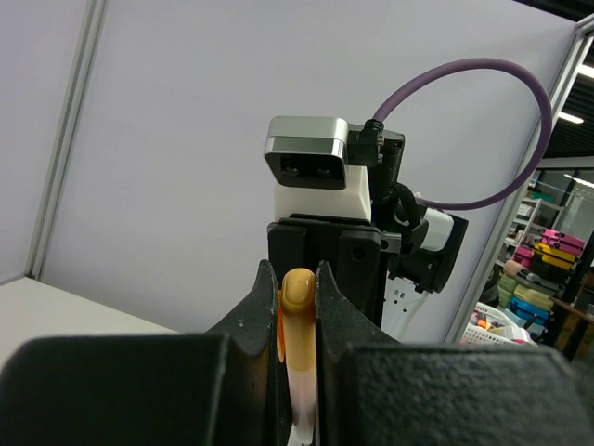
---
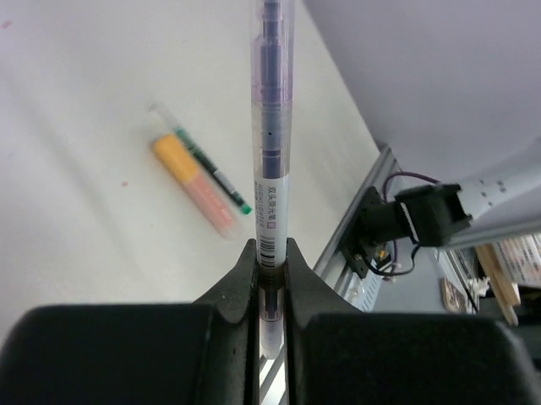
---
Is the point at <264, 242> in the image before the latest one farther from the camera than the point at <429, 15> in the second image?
yep
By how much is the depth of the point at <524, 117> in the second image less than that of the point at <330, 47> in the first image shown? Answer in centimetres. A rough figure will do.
16
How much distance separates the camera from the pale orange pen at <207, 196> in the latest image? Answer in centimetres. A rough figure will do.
31
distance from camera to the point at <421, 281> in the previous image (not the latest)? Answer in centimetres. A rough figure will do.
55
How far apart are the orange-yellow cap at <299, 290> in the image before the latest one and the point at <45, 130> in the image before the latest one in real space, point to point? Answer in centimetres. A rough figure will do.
91
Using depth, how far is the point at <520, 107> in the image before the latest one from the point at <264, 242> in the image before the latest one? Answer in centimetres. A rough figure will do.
65
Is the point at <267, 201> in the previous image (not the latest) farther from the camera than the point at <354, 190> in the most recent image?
yep
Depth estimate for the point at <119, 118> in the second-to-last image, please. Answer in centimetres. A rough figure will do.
85
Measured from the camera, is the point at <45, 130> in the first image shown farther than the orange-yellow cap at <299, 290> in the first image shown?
yep
